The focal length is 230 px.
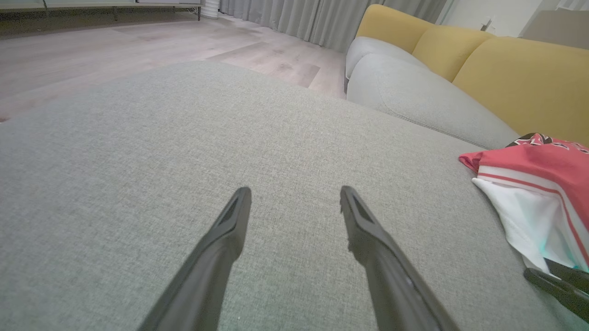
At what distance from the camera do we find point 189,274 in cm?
6.3

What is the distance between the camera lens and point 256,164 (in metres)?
0.21

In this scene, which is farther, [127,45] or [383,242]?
[127,45]

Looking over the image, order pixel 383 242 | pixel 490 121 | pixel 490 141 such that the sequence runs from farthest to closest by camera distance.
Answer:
pixel 490 121
pixel 490 141
pixel 383 242

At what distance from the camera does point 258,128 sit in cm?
25.1

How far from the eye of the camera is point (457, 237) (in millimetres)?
197

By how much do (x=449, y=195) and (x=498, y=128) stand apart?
0.66 metres

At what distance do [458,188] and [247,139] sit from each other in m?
0.24

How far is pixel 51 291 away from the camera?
4.13 inches

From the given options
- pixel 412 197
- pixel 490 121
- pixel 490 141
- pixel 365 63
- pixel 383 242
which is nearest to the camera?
pixel 383 242

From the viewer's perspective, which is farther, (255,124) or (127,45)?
(127,45)

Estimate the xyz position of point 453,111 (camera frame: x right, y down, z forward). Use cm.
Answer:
(47.9, -19.6, 66.5)

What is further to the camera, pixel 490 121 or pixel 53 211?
pixel 490 121

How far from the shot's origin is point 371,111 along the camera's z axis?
1.292 ft

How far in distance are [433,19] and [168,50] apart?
10.326 ft

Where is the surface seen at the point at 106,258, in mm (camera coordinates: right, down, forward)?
(-107, 47, 124)

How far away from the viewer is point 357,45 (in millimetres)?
1924

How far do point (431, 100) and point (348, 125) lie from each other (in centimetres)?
55.1

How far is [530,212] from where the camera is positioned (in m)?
0.21

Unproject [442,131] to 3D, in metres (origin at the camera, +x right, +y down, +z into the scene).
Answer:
(0.400, -0.121, 0.601)

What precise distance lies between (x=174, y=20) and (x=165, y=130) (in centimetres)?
259.1

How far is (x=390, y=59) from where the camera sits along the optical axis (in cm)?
117.5

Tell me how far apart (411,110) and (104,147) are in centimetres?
66.7
